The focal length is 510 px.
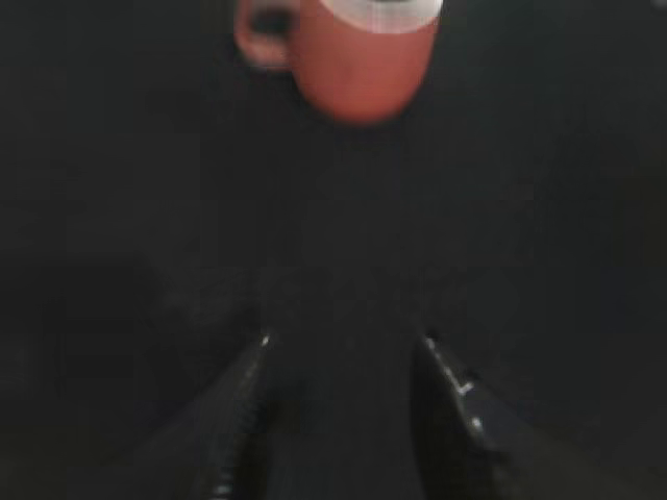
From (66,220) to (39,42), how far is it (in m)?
0.131

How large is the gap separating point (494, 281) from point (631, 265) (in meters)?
0.093

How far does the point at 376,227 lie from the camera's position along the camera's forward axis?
0.302 metres

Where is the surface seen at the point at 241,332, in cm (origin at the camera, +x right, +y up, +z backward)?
(-4.7, -5.1, -26.1)

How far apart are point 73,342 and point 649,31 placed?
1.600 ft

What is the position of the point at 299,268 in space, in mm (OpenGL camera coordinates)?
(-19, -19, -282)

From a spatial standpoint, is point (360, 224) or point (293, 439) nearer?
point (293, 439)

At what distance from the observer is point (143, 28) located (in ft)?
1.125

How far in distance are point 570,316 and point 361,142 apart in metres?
0.162

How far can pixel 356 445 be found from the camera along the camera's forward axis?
0.246 meters

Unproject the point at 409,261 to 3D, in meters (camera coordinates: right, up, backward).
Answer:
(0.043, -0.017, -0.295)

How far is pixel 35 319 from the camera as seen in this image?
0.248 meters

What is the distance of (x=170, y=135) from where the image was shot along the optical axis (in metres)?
0.308

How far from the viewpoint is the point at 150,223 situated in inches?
11.03

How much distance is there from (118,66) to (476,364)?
0.279m

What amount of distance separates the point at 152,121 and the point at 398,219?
0.523ft

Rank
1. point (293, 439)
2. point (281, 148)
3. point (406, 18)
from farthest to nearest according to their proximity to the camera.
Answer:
point (281, 148) > point (406, 18) > point (293, 439)

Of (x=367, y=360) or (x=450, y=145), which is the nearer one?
(x=367, y=360)

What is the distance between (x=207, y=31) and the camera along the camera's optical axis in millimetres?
351

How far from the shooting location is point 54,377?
23.8 cm

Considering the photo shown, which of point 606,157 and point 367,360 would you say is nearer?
point 367,360

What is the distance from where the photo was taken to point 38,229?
26.9 cm

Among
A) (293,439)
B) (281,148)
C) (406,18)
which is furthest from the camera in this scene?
(281,148)
